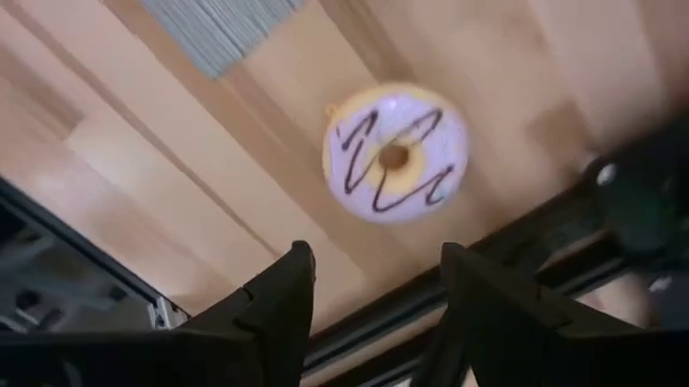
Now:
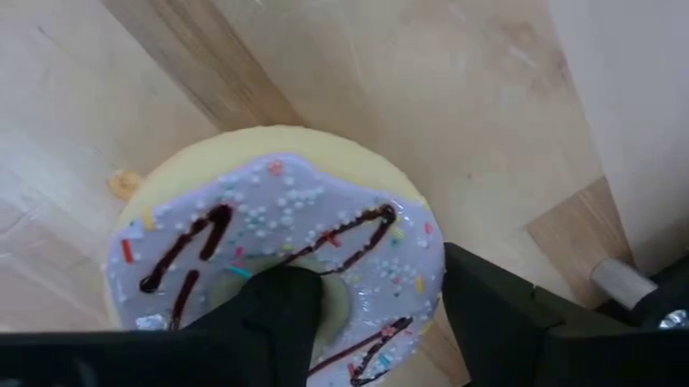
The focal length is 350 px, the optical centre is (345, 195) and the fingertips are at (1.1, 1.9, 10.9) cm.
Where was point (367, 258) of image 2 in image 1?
[431, 134]
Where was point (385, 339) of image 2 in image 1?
[443, 176]
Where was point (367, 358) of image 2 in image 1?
[434, 188]
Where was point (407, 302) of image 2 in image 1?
[452, 156]
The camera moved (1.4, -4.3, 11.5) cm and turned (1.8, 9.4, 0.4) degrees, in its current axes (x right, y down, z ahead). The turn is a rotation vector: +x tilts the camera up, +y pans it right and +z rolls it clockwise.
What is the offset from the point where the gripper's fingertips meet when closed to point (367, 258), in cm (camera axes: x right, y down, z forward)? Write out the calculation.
In image 1: (431, 134)
Lens distortion: small
Without the rotation = (431, 134) rotated by (-1.8, -9.4, -0.4) degrees = (371, 146)
Parallax in y = 146 - 258 = -112 px
Pixels from centre = 146 - 195 = -49 px
Depth = (focal length × move down - pixels from centre × move ahead) / parallax = (350 × (-4.3) - (-49) × 11.5) / (-112) = (-1505 - (-563.5)) / (-112) = -941.5 / (-112) = 8.4 cm
Right of the camera = (x - centre x) × depth / focal length = (367 - 345) × 8.4 / 350 = 0.5 cm
Down from the camera = (y - centre y) × depth / focal length = (258 - 195) × 8.4 / 350 = 1.5 cm
From the fingertips = (right, down, depth) - fingertips = (0.5, 1.5, 8.4) - (1.1, 1.9, 10.9) = (-0.6, -0.4, -2.5) cm
Between the fingers? maybe
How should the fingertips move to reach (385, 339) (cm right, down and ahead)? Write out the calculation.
In image 1: (443, 176)
Lens distortion: small
Without the rotation = (443, 176) rotated by (-1.8, -9.4, -0.4) degrees = (383, 187)
Parallax in y = 187 - 339 = -152 px
Pixels from centre = 187 - 195 = -8 px
Depth = (focal length × move down - pixels from centre × move ahead) / parallax = (350 × (-4.3) - (-8) × 11.5) / (-152) = (-1505 - (-92)) / (-152) = -1413 / (-152) = 9.3 cm
Right of the camera = (x - centre x) × depth / focal length = (385 - 345) × 9.3 / 350 = 1.1 cm
Down from the camera = (y - centre y) × depth / focal length = (339 - 195) × 9.3 / 350 = 3.8 cm
From the fingertips = (right, down, depth) - fingertips = (1.1, 3.8, 9.3) - (1.1, 1.9, 10.9) = (0.0, 1.9, -1.6) cm
Between the fingers? maybe
